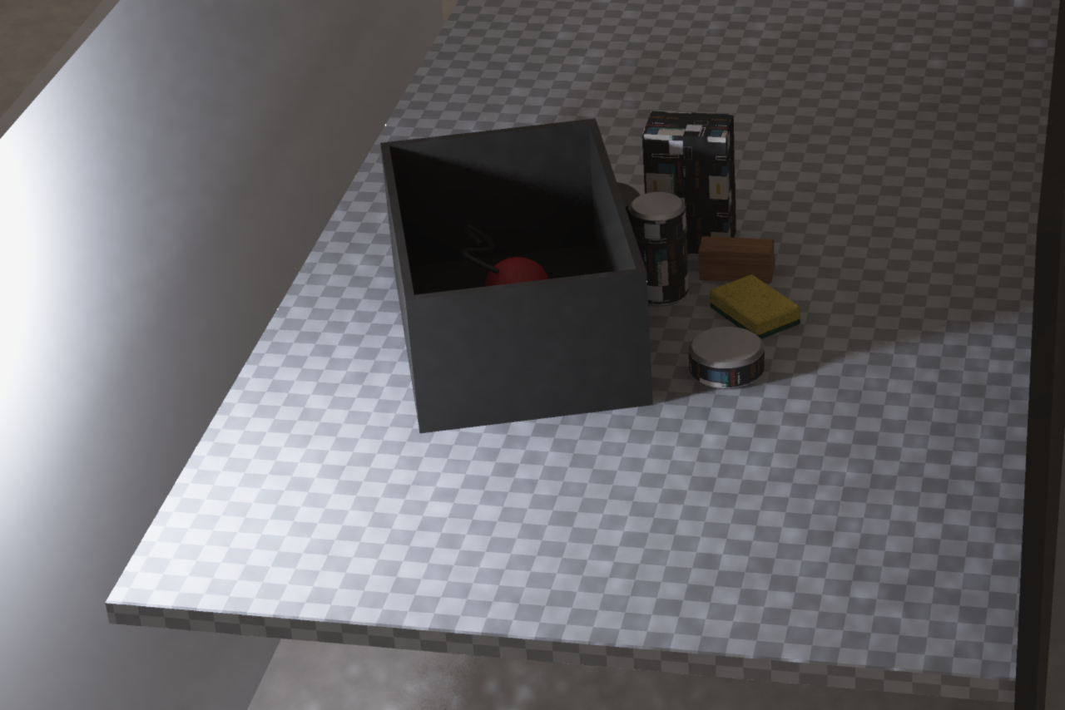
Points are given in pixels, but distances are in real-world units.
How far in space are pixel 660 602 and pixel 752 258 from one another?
24.77 inches

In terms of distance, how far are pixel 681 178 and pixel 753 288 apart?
6.78 inches

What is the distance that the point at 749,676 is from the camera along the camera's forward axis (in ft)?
7.846

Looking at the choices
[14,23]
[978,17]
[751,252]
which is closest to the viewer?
[751,252]

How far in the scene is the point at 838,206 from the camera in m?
3.123

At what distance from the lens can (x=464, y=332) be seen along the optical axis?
8.808 feet

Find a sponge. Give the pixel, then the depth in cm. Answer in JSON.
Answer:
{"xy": [755, 307], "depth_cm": 288.1}

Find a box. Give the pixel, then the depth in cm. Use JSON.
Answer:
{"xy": [694, 169], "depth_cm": 298.2}

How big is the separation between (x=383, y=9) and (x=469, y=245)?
920mm

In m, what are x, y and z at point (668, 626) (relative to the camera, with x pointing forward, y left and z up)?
(2.426, -0.132, -0.264)

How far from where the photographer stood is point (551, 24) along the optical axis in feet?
11.969

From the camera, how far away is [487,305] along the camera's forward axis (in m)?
2.671

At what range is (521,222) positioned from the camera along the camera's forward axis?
304.6 centimetres

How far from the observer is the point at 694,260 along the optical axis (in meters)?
3.031

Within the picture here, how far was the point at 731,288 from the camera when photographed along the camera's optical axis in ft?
9.580

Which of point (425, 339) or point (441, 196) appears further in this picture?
point (441, 196)

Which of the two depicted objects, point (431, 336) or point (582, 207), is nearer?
point (431, 336)

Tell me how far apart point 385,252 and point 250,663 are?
672mm

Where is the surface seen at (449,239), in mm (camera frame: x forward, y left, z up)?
(3046, 101, 142)
